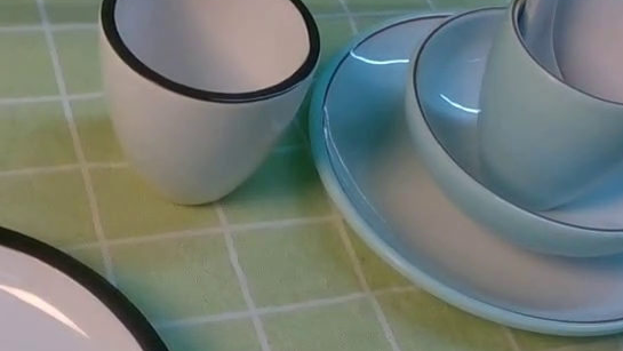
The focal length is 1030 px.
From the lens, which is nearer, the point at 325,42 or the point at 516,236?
the point at 516,236

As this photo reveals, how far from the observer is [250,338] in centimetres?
38.6

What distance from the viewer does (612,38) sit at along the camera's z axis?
421mm

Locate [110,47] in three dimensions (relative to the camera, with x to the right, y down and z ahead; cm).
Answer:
(-6.9, -4.4, 36.0)

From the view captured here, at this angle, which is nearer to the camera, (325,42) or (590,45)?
(590,45)

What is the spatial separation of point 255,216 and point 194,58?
0.069 m

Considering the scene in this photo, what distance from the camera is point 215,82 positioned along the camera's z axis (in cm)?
41.0

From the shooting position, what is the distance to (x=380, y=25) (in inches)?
19.54

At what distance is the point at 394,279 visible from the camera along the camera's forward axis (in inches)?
16.56

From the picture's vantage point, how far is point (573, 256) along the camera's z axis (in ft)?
1.352

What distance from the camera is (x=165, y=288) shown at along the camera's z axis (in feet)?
1.291

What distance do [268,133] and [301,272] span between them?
2.56 inches

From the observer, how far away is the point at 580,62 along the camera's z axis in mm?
423

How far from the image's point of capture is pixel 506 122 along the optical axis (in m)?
0.407

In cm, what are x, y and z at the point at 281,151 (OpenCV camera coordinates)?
(-1.3, -1.1, 45.6)

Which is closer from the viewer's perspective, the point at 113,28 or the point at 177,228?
the point at 113,28

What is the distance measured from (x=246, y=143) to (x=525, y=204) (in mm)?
128

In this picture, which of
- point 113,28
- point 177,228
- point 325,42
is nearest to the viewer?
point 113,28

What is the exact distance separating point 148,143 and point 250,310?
0.074 metres

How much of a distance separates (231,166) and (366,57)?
119mm

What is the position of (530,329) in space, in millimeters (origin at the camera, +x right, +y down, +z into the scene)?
(85, 60, 397)

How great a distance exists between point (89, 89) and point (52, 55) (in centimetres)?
2.6

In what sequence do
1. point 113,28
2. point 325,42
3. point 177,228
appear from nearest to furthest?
point 113,28 → point 177,228 → point 325,42
